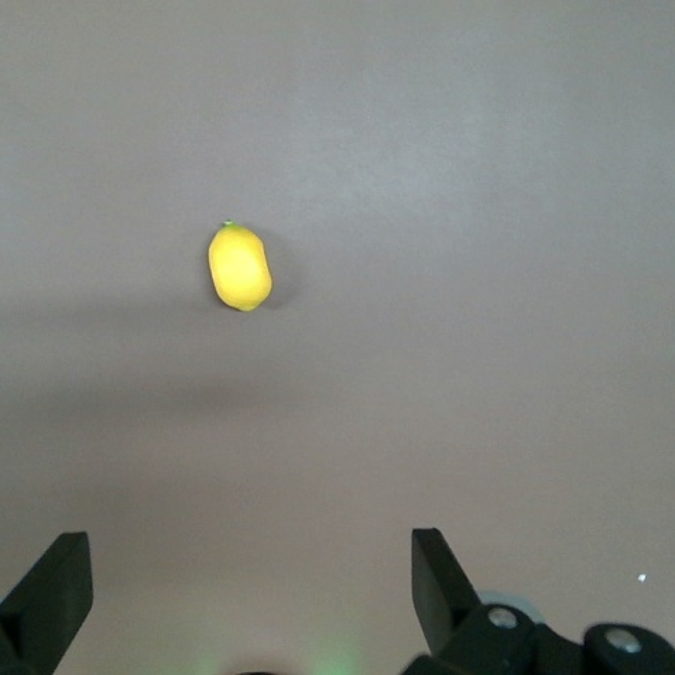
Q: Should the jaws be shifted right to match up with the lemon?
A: No.
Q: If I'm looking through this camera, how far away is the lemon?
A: 532 mm.
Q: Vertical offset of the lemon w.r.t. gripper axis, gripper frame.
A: 73 mm up in the tool frame.
